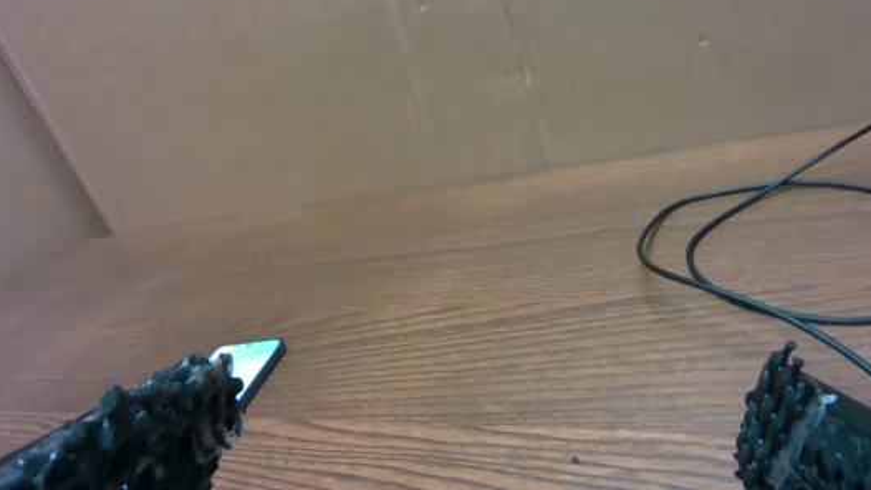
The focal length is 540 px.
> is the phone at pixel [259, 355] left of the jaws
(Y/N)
Y.
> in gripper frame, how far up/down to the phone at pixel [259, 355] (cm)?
The gripper's vertical error to the phone at pixel [259, 355], expressed in its own frame, is 24.9 centimeters down.
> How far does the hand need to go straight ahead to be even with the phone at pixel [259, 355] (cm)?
The gripper's remaining advance to be level with the phone at pixel [259, 355] is 28.5 centimeters.
